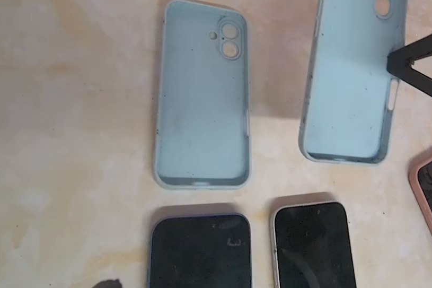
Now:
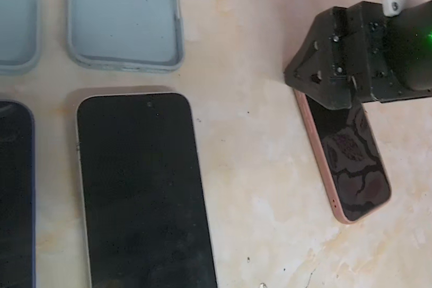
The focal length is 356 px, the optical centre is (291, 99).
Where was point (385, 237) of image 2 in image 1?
out of view
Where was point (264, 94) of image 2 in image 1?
[395, 196]
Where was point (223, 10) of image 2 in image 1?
hidden
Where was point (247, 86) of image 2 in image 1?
[382, 189]
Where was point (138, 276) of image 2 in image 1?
out of view
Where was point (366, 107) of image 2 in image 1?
out of view
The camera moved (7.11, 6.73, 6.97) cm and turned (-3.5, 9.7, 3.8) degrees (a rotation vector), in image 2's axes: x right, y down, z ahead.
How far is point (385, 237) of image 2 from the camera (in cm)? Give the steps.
Same point in image 1: out of view, so can't triangulate
Depth by eye ≈ 33.4 cm
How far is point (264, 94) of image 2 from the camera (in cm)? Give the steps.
Same point in image 1: (395, 196)
Lens distortion: small, but non-square pixels can throw off triangulation
Depth by eye ≈ 30.5 cm
